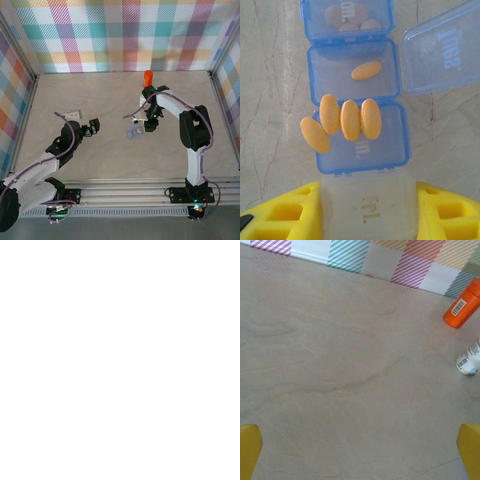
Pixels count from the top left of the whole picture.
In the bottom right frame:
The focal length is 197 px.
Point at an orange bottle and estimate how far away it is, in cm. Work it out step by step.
Location: (468, 302)
Endpoints: (459, 296), (476, 310)
Size in the image = sqrt((476 - 459)^2 + (310 - 296)^2) = 22 px
Physical size ≈ 4.9 cm
Depth = focal length * physical size / size in the image = 197 * 4.9 / 22 = 43.9 cm
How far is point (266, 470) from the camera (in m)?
0.20
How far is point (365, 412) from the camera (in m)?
0.27
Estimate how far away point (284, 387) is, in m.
0.26
